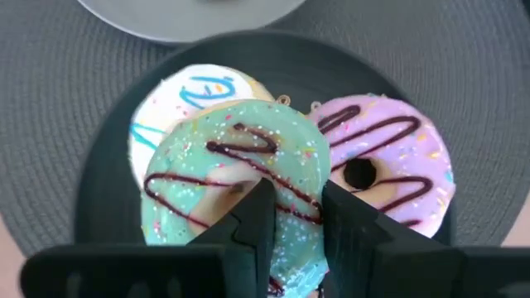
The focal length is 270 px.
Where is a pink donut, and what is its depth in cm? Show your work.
Pixel: (376, 131)
Edges: (316, 108), (453, 194)
Apparent size = √((453 - 316)² + (194 - 108)²) = 162 px
Real size ≈ 7.4 cm
Distance from the camera = focal length × real size / apparent size = 270 × 7.4 / 162 = 12.3 cm
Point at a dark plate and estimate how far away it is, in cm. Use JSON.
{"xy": [304, 69], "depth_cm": 16.5}
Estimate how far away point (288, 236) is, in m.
0.09
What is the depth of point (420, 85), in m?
0.17
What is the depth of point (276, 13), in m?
0.17
